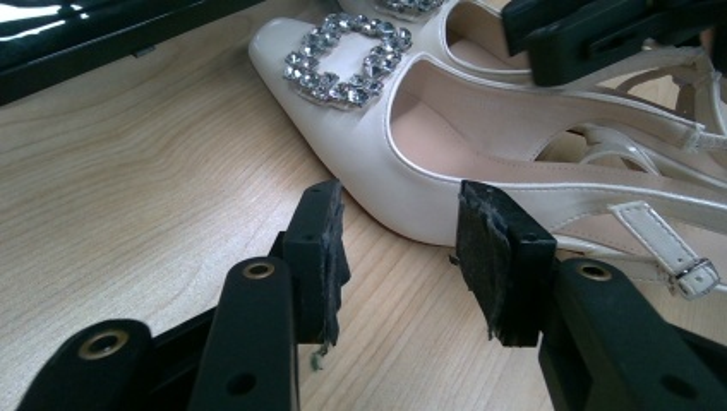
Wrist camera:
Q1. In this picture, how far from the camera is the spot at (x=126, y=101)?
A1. The spot at (x=126, y=101) appears at a camera distance of 6.2 in.

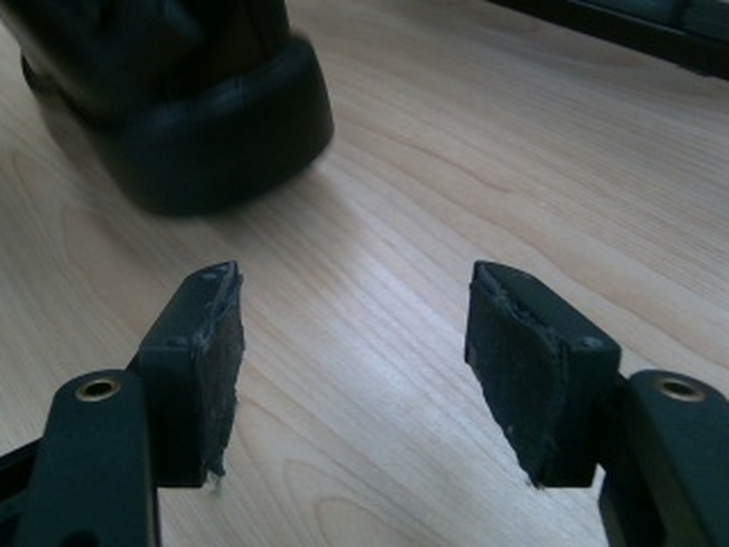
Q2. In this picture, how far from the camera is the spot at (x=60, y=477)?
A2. The spot at (x=60, y=477) appears at a camera distance of 2.1 in.

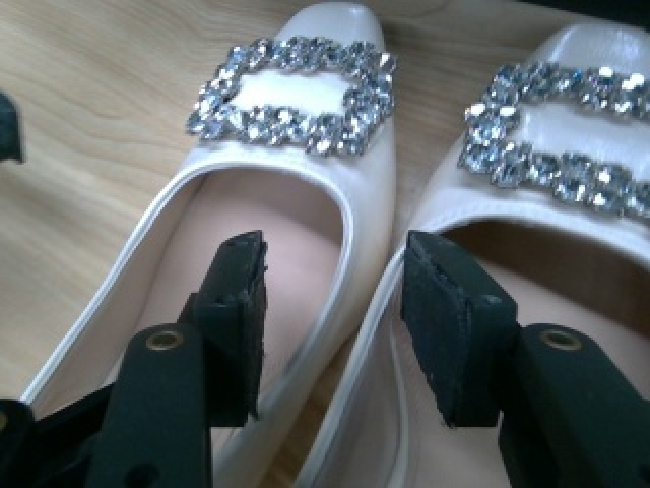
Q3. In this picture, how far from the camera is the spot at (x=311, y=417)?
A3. The spot at (x=311, y=417) appears at a camera distance of 5.5 in.

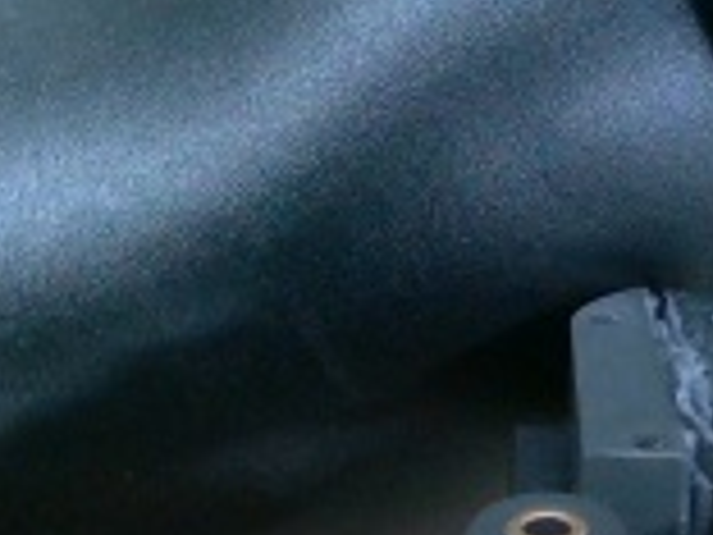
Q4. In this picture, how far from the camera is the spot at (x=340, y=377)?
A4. The spot at (x=340, y=377) appears at a camera distance of 4.0 in.

